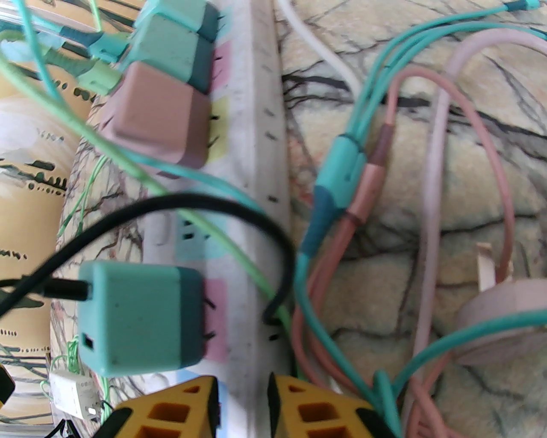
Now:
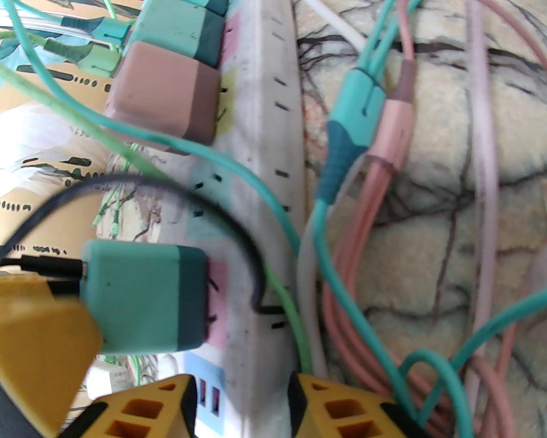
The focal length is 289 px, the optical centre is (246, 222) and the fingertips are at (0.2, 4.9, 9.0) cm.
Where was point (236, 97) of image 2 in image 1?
[230, 126]
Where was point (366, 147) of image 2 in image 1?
[345, 208]
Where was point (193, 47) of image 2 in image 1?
[188, 73]
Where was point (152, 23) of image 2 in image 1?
[151, 44]
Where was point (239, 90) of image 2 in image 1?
[233, 119]
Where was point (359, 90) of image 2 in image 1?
[345, 158]
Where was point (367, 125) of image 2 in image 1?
[349, 189]
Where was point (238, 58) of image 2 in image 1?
[230, 88]
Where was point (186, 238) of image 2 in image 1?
[175, 259]
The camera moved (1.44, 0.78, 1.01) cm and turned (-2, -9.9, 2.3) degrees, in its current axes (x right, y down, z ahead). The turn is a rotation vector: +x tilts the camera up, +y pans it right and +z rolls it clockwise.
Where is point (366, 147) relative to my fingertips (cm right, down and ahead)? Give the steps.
Match in image 1: (345, 208)
Lens distortion: too large to triangulate
Depth by eye ≈ 8.1 cm
Right of the camera ≈ 3.8 cm
Down from the camera ≈ -2.3 cm
Offset = (right, down, depth) − fingertips = (3.8, -2.3, 8.1) − (0.2, 4.9, 9.0) = (3.6, -7.2, -0.9) cm
Between the fingers? no
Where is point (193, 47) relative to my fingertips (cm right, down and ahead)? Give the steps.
Match in image 1: (188, 73)
Lens distortion: small
Without the rotation = (188, 73) rotated by (2, 9.9, -2.3) degrees = (232, 65)
Parallax in x = 232 − 193 = 39 px
Pixels from centre = 232 − 246 = -14 px
Depth = (focal length × move right − pixels from centre × move ahead) ÷ parallax = (289 × 1.44 − (-14) × 1.01) ÷ 39 = (416.16 − (-14.14)) ÷ 39 = 430.3 ÷ 39 = 11.0 cm
Right of the camera ≈ -2.4 cm
Down from the camera ≈ -7.9 cm
Offset = (right, down, depth) − fingertips = (-2.4, -7.9, 11.0) − (0.2, 4.9, 9.0) = (-2.6, -12.8, 2.0) cm
Between the fingers? no
